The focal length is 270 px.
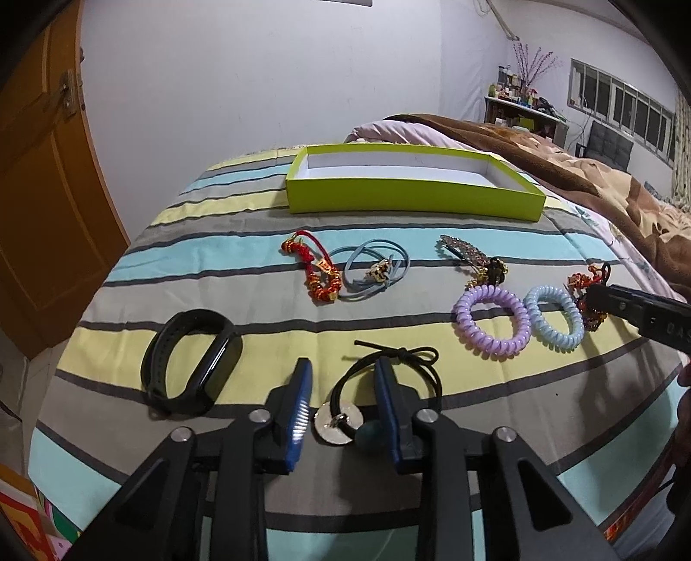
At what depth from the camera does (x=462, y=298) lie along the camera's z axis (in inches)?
5.96

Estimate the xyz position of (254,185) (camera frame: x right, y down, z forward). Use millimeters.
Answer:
(-112, -142, 307)

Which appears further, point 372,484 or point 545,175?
point 545,175

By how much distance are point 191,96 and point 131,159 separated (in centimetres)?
37.6

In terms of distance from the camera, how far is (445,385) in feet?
0.39

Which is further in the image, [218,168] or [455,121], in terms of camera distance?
[455,121]

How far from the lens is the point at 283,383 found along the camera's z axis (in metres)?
0.12

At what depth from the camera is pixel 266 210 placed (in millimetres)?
251

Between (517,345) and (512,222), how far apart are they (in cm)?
17.0

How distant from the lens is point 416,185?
0.712 feet

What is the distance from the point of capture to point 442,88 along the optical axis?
53.64 inches

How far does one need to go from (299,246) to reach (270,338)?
0.08 m

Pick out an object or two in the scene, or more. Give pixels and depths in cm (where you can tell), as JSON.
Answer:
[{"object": "black hair tie", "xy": [395, 353]}, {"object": "green box", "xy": [410, 196], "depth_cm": 22.5}]

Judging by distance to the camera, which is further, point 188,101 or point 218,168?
point 188,101

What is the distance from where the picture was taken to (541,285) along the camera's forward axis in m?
0.17

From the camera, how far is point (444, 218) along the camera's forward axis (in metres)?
0.23

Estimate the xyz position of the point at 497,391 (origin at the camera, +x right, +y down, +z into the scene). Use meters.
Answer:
(0.079, 0.048, 0.111)

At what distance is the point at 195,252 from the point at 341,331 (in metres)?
0.15
